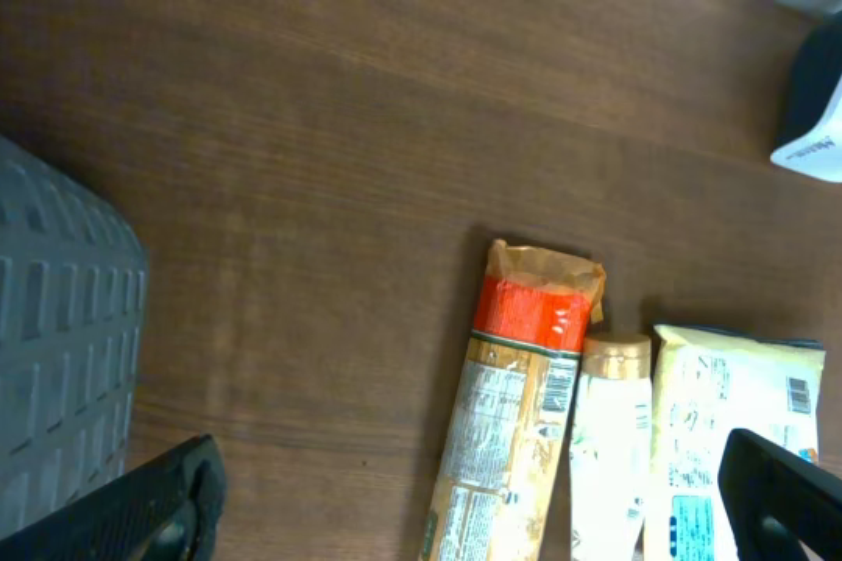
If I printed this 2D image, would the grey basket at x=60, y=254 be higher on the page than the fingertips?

Yes

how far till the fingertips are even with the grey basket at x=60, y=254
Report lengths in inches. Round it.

Approximately 4 in

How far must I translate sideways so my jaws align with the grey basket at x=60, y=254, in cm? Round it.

Left: 15 cm

